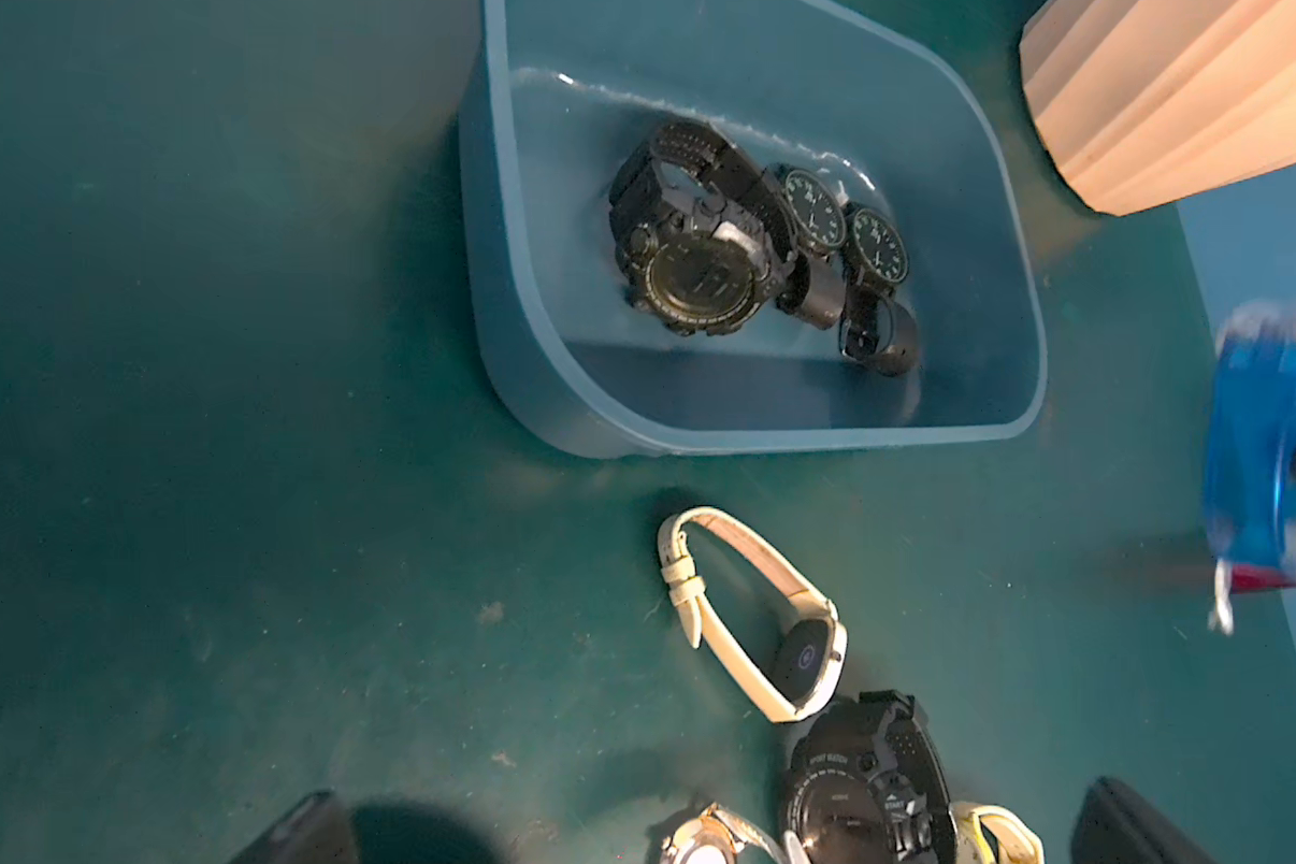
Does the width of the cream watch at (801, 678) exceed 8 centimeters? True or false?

False.

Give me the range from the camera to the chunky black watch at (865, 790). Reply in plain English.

The chunky black watch at (865, 790) sits 23.4 centimeters from the camera.

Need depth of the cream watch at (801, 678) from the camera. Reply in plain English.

The estimated depth of the cream watch at (801, 678) from the camera is 25.0 centimeters.

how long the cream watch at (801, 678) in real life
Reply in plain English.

Measured end to end, the cream watch at (801, 678) is approximately 7.8 centimeters.

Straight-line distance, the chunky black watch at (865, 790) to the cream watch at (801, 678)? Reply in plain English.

Between the chunky black watch at (865, 790) and the cream watch at (801, 678), the distance is 3.7 centimeters.

